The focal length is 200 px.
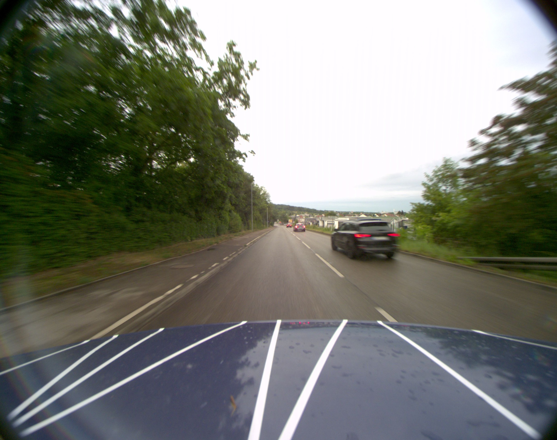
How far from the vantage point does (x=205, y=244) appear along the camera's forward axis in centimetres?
1371

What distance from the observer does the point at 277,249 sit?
12.1 meters

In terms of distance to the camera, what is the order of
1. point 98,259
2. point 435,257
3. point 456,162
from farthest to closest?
point 456,162 > point 435,257 > point 98,259

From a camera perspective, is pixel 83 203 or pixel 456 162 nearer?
pixel 83 203

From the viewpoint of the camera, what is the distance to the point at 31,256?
5107 mm

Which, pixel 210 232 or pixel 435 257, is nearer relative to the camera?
pixel 435 257

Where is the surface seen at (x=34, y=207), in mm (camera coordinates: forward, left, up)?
(5008, 6277, 391)

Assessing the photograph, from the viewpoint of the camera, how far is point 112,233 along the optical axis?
7575 mm

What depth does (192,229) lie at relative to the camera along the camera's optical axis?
14.2 meters

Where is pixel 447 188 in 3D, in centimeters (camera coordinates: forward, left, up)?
(1530, -1317, 260)

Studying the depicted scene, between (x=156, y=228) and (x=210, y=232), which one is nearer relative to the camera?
(x=156, y=228)

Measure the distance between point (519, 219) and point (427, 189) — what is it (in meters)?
12.5

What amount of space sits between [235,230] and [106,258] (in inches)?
731

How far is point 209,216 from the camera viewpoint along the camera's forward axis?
18.9m

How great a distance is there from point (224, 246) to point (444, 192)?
16.4 m

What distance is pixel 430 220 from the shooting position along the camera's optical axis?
14466 millimetres

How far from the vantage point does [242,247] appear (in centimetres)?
1308

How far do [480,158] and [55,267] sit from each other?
13.9 metres

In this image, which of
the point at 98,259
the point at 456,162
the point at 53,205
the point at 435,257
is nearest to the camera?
the point at 53,205

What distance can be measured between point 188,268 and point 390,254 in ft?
22.7

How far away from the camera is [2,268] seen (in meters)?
4.51

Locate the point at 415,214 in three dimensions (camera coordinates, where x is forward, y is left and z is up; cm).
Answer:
(1628, -1135, 68)

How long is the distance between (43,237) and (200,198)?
60.1 ft
